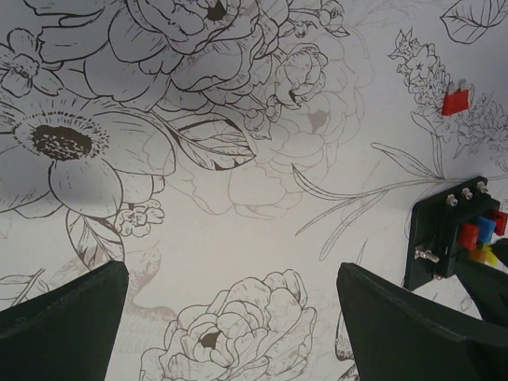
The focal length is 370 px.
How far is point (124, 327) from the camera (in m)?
0.21
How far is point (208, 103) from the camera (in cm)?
17.3
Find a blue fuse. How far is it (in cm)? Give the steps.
Position in the image: (486, 226)
Opposite edges: (486, 218), (486, 243)
Span in pixels = 243 - 218 = 25 px
Physical span ≈ 1.8 cm
Depth = focal length * physical span / span in pixels = 370 * 1.8 / 25 = 26.6 cm
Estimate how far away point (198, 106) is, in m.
0.17
